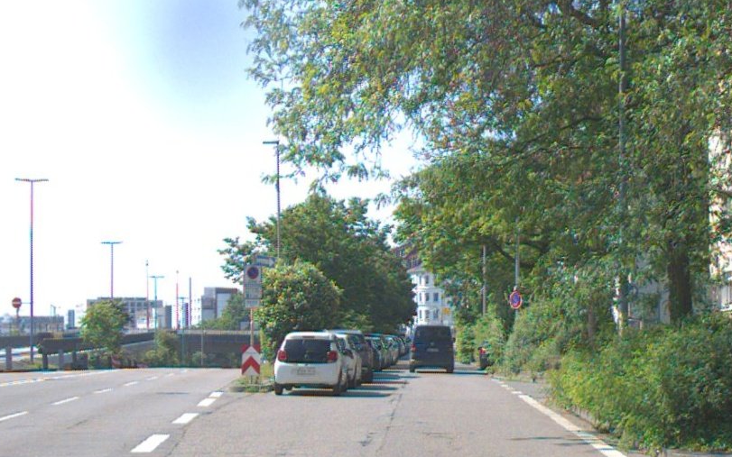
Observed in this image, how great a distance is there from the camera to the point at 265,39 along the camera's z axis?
2383 centimetres

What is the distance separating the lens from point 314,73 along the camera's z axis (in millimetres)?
19568

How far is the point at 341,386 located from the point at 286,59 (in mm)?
13744

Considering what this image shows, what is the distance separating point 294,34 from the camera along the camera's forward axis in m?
23.5

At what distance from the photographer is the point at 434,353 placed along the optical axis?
197 feet

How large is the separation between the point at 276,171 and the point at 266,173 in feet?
0.50

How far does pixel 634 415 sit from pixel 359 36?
5.62 meters

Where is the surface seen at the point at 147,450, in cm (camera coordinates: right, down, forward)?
(-273, 266, 1834)

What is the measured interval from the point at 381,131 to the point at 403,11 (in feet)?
10.7

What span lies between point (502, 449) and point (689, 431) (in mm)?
2508

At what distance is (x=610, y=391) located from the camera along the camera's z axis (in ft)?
63.9

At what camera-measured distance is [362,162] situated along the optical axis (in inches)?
958

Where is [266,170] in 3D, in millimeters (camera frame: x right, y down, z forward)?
(-1511, -833, 22566)

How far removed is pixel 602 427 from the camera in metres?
22.8

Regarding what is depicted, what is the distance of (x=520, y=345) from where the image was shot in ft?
170

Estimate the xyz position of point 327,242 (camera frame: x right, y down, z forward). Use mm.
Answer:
(-1886, 691, 71559)

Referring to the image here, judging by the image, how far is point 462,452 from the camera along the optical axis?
58.8 ft
